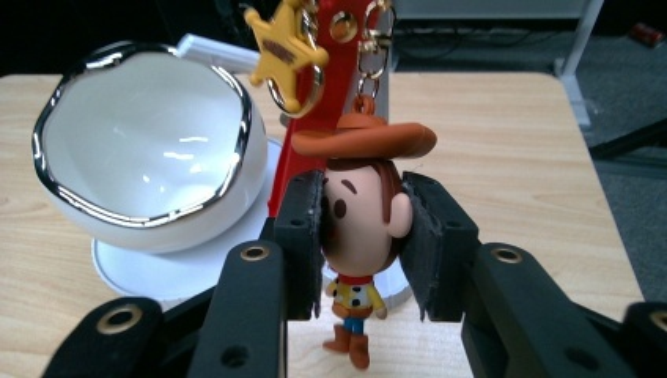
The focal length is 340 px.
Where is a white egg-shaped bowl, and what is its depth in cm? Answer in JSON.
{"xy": [148, 136], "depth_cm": 25.7}
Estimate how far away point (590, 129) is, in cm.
119.1
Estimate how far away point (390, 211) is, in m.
0.085
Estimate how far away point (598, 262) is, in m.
0.206
